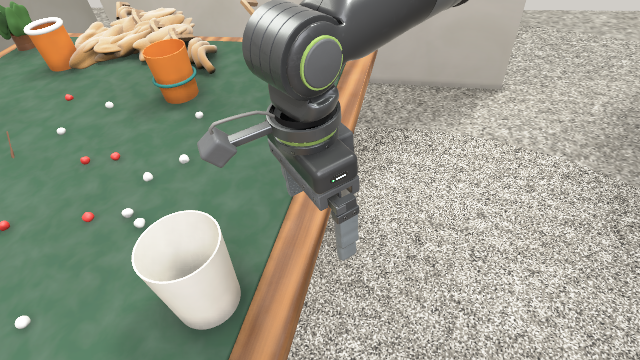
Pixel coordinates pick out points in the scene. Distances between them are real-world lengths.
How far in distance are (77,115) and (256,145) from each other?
0.490m

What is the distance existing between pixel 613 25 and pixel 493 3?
1368 millimetres

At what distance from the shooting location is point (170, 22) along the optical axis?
1.213 metres

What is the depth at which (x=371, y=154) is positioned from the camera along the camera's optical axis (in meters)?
1.853

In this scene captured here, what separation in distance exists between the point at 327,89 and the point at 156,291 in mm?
305

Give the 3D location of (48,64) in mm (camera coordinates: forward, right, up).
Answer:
(1097, -787, 335)

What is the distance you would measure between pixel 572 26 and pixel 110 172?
3.039 meters

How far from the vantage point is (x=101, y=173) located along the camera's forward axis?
75.7cm

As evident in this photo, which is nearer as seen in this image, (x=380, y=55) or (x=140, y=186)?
(x=140, y=186)

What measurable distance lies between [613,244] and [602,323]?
1.132 ft

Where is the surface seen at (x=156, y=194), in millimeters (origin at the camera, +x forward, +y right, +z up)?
(700, -303, -27)

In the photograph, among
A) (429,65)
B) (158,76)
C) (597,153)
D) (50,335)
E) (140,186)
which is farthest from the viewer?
(429,65)

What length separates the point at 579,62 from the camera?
7.484ft

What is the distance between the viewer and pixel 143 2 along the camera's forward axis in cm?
231.2

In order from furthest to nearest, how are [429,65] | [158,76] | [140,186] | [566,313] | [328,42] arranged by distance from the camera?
[429,65] > [566,313] > [158,76] > [140,186] > [328,42]

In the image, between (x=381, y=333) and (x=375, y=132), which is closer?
(x=381, y=333)

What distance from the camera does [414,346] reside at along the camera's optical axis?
3.908 ft

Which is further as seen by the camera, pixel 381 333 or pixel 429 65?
pixel 429 65

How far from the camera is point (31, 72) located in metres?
1.116

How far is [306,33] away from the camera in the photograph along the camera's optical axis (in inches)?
10.65

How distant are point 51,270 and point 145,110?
0.441m

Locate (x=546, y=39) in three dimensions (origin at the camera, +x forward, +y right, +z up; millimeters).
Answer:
(2517, 1507, 935)

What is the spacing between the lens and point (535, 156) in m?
1.745
